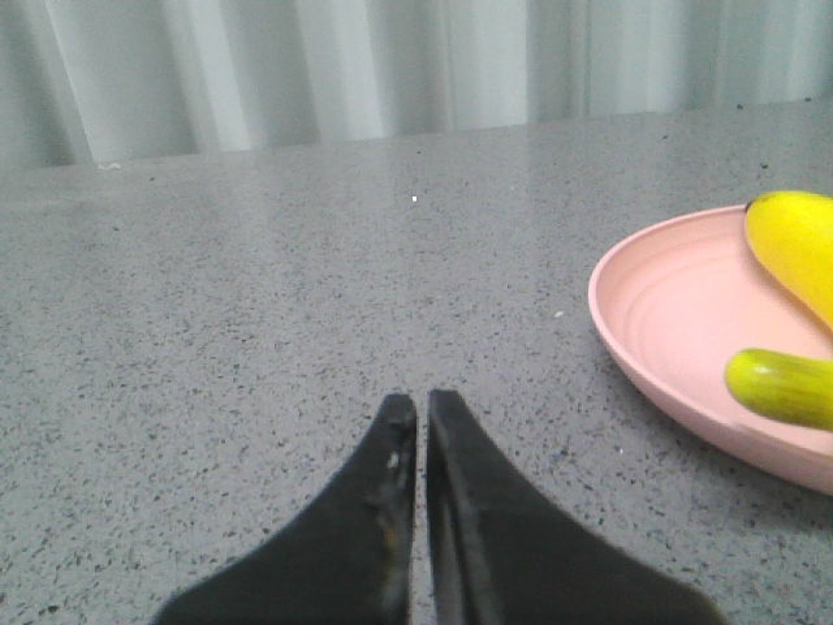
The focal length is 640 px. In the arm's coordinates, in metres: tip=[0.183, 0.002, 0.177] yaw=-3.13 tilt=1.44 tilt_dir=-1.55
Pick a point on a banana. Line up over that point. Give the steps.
Banana: pixel (785, 387)
Going straight down, the gripper lands: below the image
Offset right in the image ≈ 0.088 m
Offset up in the image ≈ 0.037 m
Image right, in the arm's axes = (cos(yaw), sin(yaw)) = (cos(-3.13), sin(-3.13)) = (-1.000, -0.012)
Image up, in the arm's axes = (-sin(yaw), cos(yaw)) = (0.012, -1.000)
Move = offset right · image right + offset up · image up = 0.088 · (-1.000, -0.012) + 0.037 · (0.012, -1.000) = (-0.088, -0.038) m
Target = tip + move = (0.183, 0.002) + (-0.088, -0.038) = (0.095, -0.036) m
Distance to move = √((-0.088)² + (-0.038)²) = 0.096 m
Lined up to begin with (within 0.02 m)? 0.096 ≥ 0.02, so no
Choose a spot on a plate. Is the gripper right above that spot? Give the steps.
Plate: pixel (681, 293)
Going straight down, the gripper lands: below the image
Offset right in the image ≈ 0.121 m
Offset up in the image ≈ 0.171 m
Image right, in the arm's axes = (cos(yaw), sin(yaw)) = (cos(-3.13), sin(-3.13)) = (-1.000, -0.012)
Image up, in the arm's axes = (-sin(yaw), cos(yaw)) = (0.012, -1.000)
Move = offset right · image right + offset up · image up = 0.121 · (-1.000, -0.012) + 0.171 · (0.012, -1.000) = (-0.119, -0.172) m
Target = tip + move = (0.183, 0.002) + (-0.119, -0.172) = (0.064, -0.170) m
Distance to move = √((-0.119)² + (-0.172)²) = 0.209 m
Lined up (within 0.02 m)? 0.209 ≥ 0.02, so no
